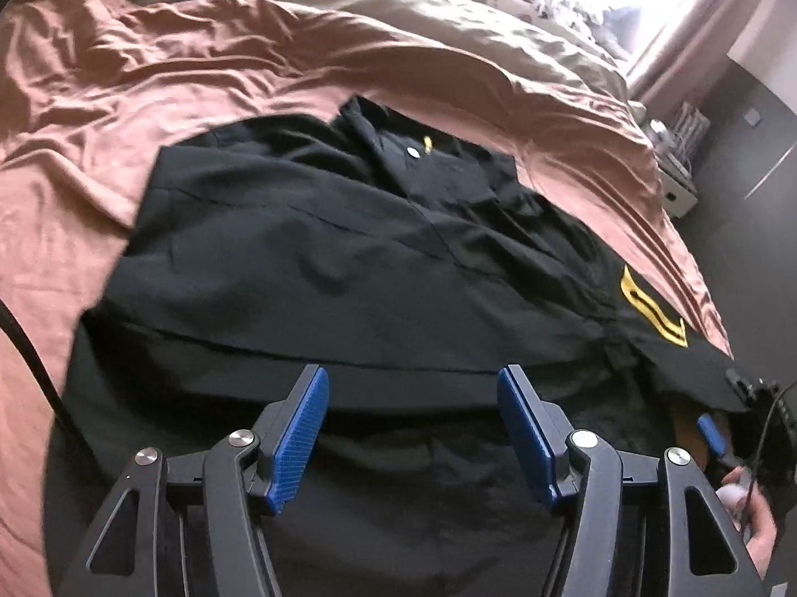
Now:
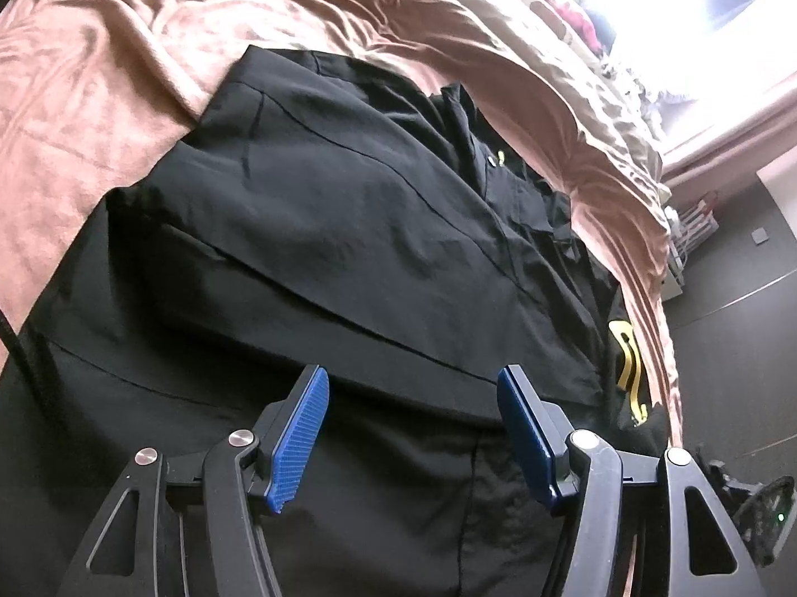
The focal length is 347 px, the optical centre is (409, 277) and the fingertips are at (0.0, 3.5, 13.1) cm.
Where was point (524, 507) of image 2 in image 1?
[509, 487]
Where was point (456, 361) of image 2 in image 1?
[389, 360]
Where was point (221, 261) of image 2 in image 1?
[161, 337]
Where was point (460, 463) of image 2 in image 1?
[416, 455]
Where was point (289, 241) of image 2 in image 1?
[209, 304]
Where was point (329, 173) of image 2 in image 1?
[236, 234]
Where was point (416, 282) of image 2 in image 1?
[334, 300]
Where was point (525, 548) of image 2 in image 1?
[518, 527]
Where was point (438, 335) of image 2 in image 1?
[367, 341]
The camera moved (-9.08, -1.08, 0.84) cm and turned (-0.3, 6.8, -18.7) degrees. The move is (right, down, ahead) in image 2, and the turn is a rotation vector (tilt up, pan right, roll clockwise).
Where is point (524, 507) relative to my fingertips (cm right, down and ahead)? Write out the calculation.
In image 1: (509, 487)
Lens distortion: too large to triangulate
Estimated depth ≈ 20.3 cm
Right of the camera ≈ 8.5 cm
Down from the camera ≈ 16.8 cm
Offset = (right, down, depth) − fingertips = (8.5, 16.8, 20.3) − (0.0, 3.5, 13.1) = (8.5, 13.3, 7.2) cm
Between the fingers? no
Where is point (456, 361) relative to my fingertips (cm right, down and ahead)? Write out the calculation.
In image 1: (389, 360)
Lens distortion: small
Without the rotation = (389, 360) rotated by (0.3, -6.8, 18.7) degrees = (322, 342)
Disparity in x = 322 − 456 = -134 px
Pixels from centre = 322 − 409 = -87 px
Depth = (focal length × move right − pixels from centre × move ahead) ÷ disparity = (347 × (-9.08) − (-87) × 0.84) ÷ (-134) = (-3150.76 − (-73.08)) ÷ (-134) = -3077.68 ÷ (-134) = 23.0 cm
Right of the camera ≈ 3.2 cm
Down from the camera ≈ 5.7 cm
Offset = (right, down, depth) − fingertips = (3.2, 5.7, 23.0) − (0.0, 3.5, 13.1) = (3.2, 2.2, 9.9) cm
Between the fingers? no
